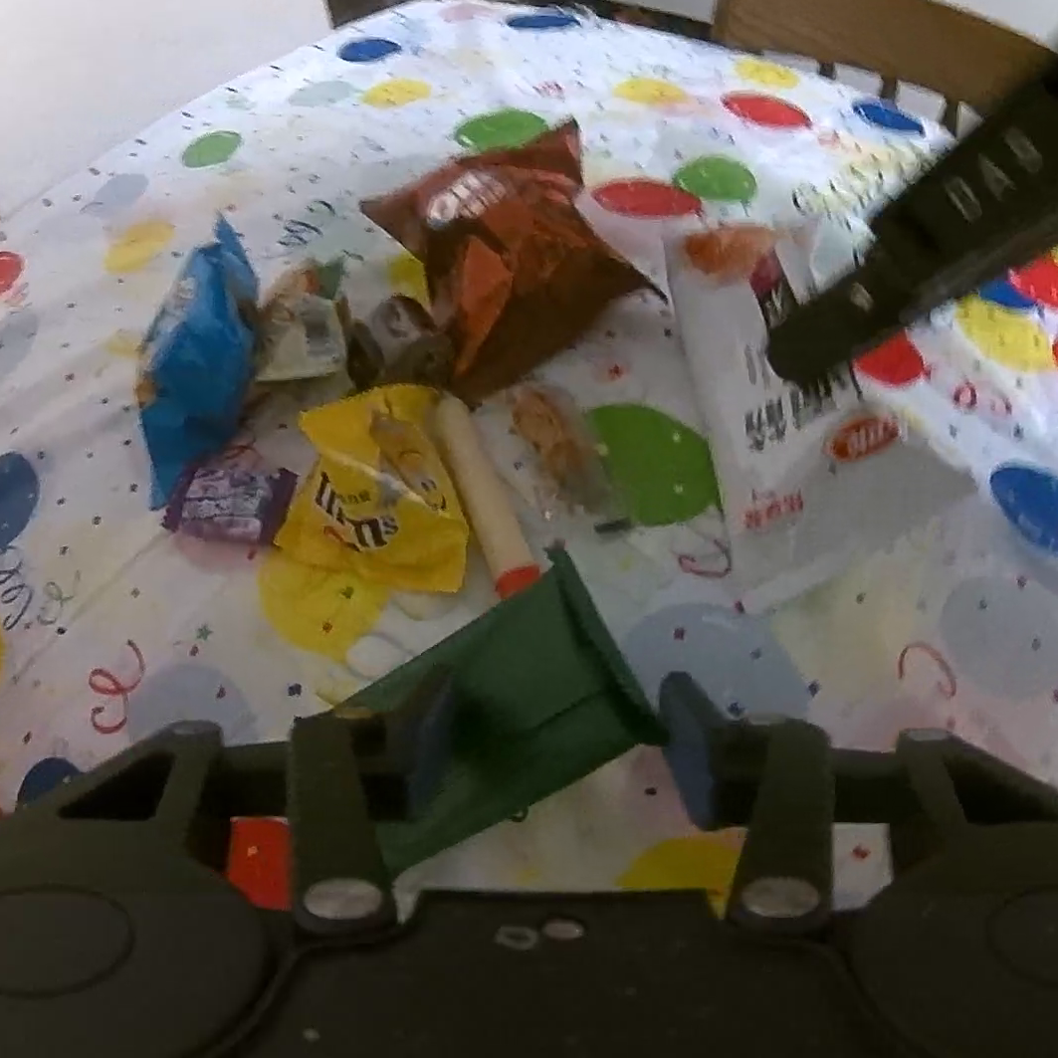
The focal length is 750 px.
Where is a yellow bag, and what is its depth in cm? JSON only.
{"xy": [378, 511], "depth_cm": 19.1}
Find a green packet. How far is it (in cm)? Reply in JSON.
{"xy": [549, 699], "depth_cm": 13.7}
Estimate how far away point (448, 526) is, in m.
0.20
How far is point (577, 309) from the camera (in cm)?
24.3
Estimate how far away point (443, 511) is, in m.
0.20
